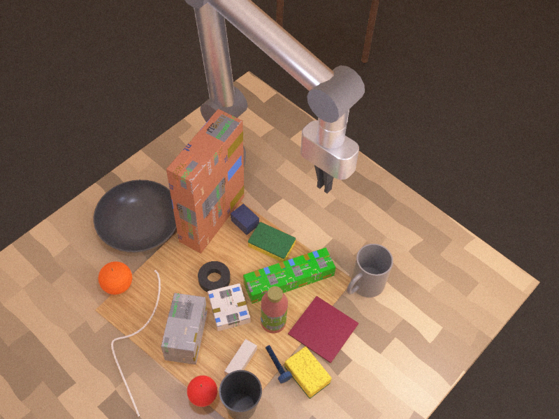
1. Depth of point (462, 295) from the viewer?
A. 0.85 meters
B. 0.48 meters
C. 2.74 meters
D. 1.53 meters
D. 1.53 meters
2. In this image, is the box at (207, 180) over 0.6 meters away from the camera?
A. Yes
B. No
A. Yes
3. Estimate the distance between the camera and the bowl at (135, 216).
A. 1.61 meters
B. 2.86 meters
A. 1.61 meters
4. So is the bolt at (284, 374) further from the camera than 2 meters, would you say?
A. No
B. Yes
A. No
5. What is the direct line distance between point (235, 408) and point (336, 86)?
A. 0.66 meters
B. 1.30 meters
A. 0.66 meters
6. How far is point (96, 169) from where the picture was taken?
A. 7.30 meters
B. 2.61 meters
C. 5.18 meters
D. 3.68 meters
B. 2.61 meters
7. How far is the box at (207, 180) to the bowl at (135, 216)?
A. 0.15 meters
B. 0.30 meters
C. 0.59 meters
B. 0.30 meters
